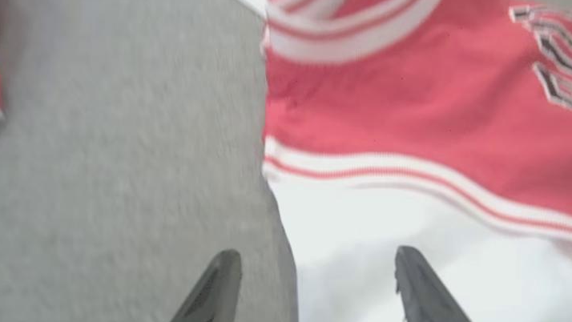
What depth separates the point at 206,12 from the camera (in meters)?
0.24

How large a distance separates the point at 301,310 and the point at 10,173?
4.85 inches

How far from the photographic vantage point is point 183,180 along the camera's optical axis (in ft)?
0.54

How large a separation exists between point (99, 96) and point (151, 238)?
78mm

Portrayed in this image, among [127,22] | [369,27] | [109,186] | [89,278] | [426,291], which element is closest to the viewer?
[426,291]

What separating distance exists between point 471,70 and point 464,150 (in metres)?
0.04

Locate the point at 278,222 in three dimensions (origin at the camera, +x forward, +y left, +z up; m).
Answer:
(0.157, 0.003, -0.025)

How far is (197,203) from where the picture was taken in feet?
0.52

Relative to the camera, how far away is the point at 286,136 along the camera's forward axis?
17.4 cm

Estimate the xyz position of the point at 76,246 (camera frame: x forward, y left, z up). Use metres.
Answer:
(0.142, 0.075, -0.031)

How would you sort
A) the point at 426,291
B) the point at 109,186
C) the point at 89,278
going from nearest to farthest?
the point at 426,291 < the point at 89,278 < the point at 109,186

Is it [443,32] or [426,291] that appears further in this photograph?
[443,32]

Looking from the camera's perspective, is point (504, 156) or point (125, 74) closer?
point (504, 156)

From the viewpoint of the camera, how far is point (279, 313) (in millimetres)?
136

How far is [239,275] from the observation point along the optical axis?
3.84 inches

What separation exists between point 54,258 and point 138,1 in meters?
0.16

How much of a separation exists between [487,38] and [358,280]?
0.15m

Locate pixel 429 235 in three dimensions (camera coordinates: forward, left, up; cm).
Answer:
(15.6, -6.0, -3.1)

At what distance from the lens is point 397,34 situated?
0.20 metres

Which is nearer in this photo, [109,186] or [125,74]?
[109,186]

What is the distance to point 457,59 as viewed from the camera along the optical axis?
19.9 cm

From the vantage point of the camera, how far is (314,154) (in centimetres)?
17.4

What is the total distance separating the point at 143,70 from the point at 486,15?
18.4 cm
